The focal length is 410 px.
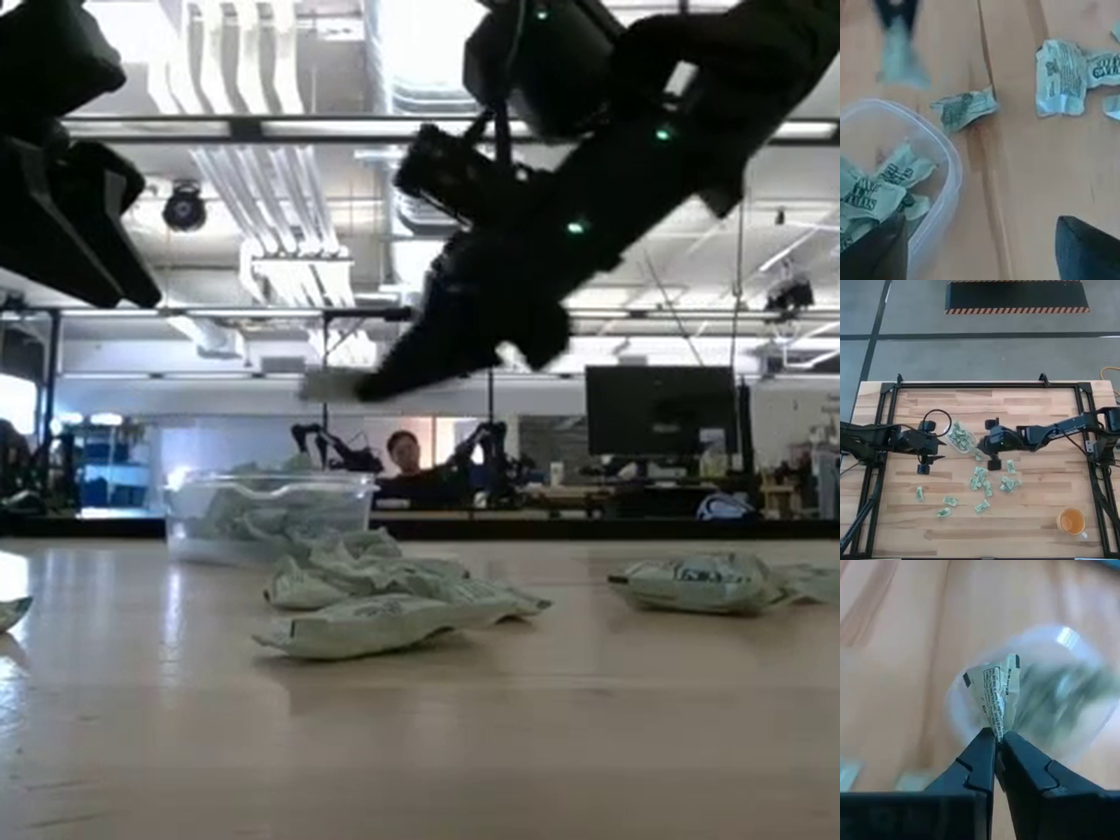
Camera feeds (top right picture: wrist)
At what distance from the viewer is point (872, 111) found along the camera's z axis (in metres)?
0.296

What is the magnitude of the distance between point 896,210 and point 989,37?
14.7 cm

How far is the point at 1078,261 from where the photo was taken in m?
0.091

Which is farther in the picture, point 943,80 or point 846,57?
point 846,57

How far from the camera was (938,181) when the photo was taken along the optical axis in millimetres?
260

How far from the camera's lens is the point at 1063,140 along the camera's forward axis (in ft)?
0.849

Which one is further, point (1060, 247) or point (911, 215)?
point (911, 215)

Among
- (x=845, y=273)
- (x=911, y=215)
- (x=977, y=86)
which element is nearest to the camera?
(x=845, y=273)

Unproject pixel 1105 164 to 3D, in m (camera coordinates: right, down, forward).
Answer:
(0.072, 0.015, 0.247)

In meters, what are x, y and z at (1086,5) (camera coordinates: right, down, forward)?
(0.074, -0.094, 0.303)

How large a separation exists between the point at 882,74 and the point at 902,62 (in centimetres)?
11.9

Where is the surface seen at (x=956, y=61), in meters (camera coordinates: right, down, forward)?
(-0.018, -0.056, 0.302)

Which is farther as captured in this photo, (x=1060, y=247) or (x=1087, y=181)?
(x=1087, y=181)

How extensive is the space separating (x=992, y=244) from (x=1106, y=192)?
0.072 m

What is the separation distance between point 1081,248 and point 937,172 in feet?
0.591

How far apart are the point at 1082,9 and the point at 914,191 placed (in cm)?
17.4

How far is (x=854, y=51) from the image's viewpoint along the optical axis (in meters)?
0.326

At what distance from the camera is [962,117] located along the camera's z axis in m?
0.271

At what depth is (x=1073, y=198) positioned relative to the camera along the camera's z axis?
0.792 feet

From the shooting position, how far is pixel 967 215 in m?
0.247

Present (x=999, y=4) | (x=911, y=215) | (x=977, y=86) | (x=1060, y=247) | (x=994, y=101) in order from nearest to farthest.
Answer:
(x=1060, y=247) < (x=911, y=215) < (x=994, y=101) < (x=977, y=86) < (x=999, y=4)

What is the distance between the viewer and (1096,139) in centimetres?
25.5
